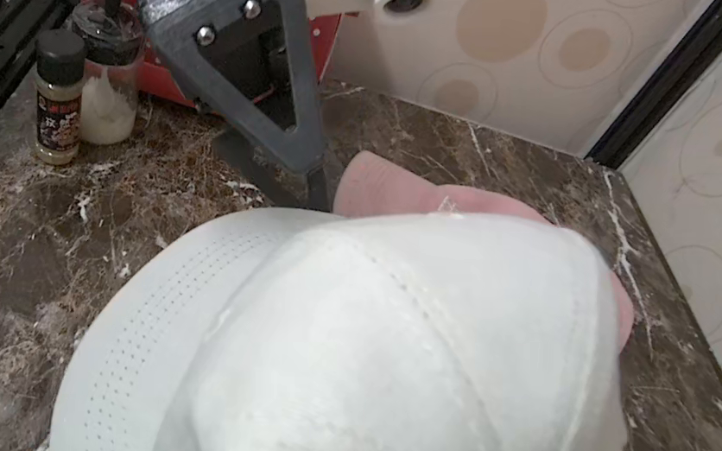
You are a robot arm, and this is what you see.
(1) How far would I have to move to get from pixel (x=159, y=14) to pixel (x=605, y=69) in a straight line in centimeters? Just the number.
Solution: 72.7
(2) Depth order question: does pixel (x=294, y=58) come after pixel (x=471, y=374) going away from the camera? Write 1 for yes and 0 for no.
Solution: 1
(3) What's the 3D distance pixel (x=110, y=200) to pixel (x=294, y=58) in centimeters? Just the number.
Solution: 30.9
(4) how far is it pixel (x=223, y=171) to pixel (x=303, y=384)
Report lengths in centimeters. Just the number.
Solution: 47.9
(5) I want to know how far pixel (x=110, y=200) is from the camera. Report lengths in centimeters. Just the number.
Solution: 46.4
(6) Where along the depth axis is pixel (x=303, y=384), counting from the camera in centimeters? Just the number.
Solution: 8.3
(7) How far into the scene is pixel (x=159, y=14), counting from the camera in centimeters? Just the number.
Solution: 21.5
